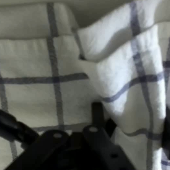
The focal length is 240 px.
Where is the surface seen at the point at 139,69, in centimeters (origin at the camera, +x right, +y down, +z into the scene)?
(3.2, -0.9, 13.9)

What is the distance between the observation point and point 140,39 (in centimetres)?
13.3

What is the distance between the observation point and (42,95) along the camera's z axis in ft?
0.516

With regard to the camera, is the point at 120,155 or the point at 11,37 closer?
the point at 120,155

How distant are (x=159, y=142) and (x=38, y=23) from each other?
104mm

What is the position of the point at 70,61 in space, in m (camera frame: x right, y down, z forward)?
(-0.009, -0.014, 0.148)

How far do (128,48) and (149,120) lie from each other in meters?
0.048

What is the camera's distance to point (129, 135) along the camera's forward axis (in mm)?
155

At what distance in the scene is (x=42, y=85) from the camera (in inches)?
6.09

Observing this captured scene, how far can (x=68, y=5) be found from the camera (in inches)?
5.40

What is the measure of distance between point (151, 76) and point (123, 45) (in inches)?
0.99

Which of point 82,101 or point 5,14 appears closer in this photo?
point 5,14

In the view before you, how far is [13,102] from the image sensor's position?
159 millimetres

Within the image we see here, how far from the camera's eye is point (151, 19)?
5.34 inches

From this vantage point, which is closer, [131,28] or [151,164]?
[131,28]

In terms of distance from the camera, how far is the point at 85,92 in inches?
6.16

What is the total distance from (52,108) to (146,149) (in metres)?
0.069

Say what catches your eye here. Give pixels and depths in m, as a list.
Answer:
- towel (26,61): 0.148 m
